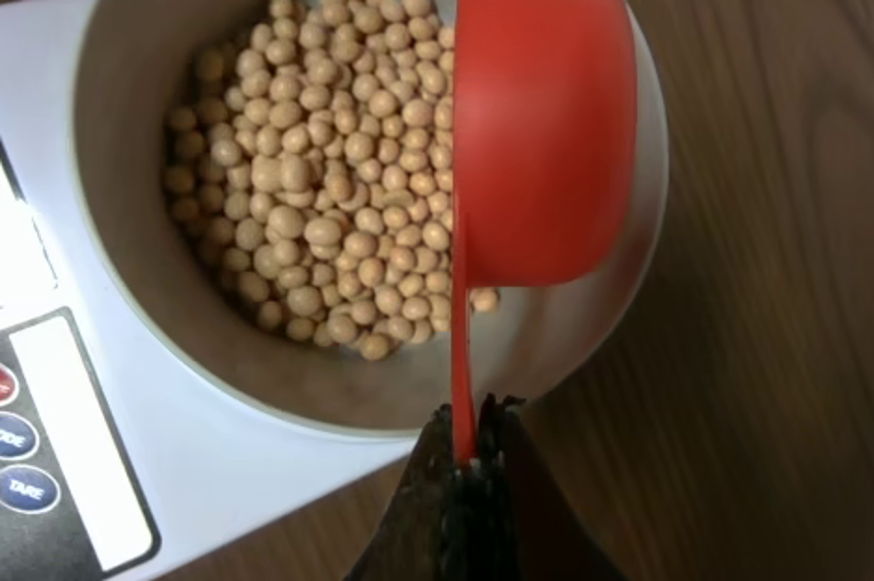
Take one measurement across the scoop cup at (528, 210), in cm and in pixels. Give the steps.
True size ≈ 2.8 cm
Endpoints: (454, 210), (627, 211)
Apparent size = √((627 − 454)² + (211 − 210)²) = 173 px
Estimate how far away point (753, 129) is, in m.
0.254
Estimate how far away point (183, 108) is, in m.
0.138
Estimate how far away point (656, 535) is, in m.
0.225
